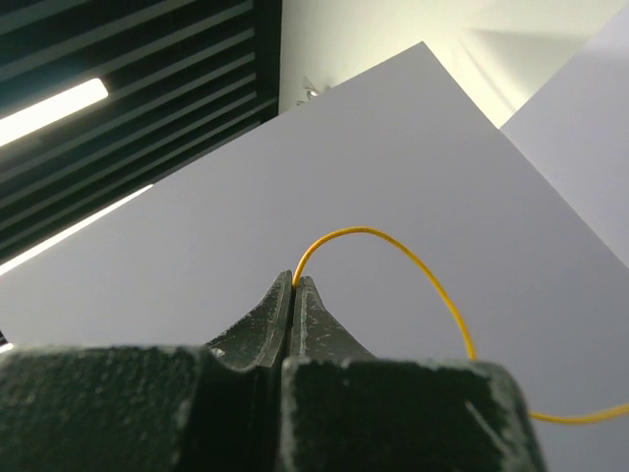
Prompt: In terms of depth, which comes first from the camera: the spot at (144, 115) or the spot at (215, 275)?
Options: the spot at (215, 275) | the spot at (144, 115)
Response: the spot at (215, 275)

Prompt: How far is the spot at (309, 244) from me, looking through this camera?
Options: 52.1 centimeters | 84.9 centimeters
Response: 84.9 centimeters

Prompt: Camera-to-spot at (348, 88) range?
Options: 174.4 centimeters | 99.0 centimeters
Response: 99.0 centimeters

Prompt: distance from camera to the spot at (596, 205)?
Options: 91.7 centimeters | 44.6 centimeters
Response: 91.7 centimeters

Prompt: distance camera the spot at (348, 223)
Options: 159.8 centimeters | 87.6 centimeters
Response: 87.6 centimeters

Prompt: Compute the depth of the spot at (216, 309) in camera coordinates.
Options: 78.3 centimeters | 47.5 centimeters
Response: 78.3 centimeters

